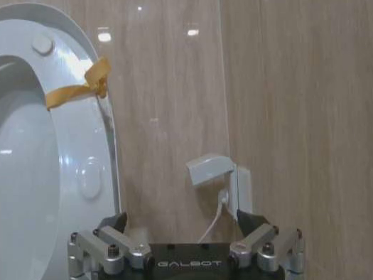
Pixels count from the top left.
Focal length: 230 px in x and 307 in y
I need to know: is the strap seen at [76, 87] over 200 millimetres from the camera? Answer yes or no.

Yes.

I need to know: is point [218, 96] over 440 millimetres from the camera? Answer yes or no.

Yes.

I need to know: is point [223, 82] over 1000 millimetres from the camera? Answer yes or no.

No.

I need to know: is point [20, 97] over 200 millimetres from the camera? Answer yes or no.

Yes.

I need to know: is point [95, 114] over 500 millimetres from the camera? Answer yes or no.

No.

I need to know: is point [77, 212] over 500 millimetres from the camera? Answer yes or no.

No.

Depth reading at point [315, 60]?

359 millimetres.

